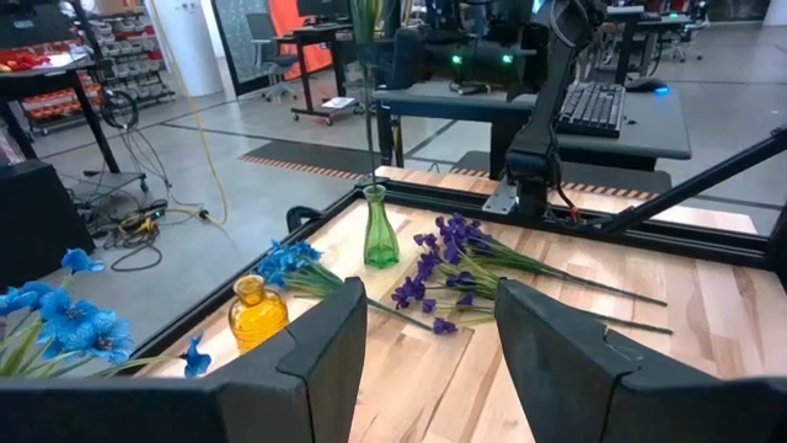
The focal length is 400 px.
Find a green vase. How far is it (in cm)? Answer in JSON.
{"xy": [381, 245], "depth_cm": 65.5}
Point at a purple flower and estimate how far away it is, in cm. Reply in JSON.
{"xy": [444, 326], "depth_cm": 52.4}
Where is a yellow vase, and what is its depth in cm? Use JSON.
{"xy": [258, 311], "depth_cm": 43.9}
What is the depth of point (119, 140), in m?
3.904
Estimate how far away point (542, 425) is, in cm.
8.0
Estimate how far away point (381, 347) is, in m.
0.508
